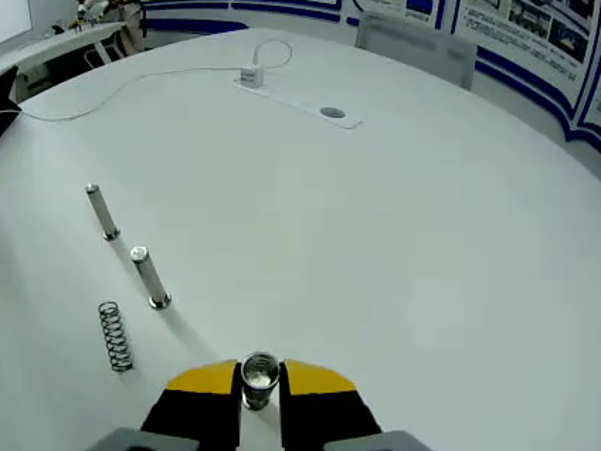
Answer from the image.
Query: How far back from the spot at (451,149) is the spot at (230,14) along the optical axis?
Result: 1.947m.
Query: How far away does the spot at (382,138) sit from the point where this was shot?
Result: 0.414m.
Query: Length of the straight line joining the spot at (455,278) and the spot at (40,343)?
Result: 0.356m.
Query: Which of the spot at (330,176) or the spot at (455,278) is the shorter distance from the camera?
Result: The spot at (455,278).
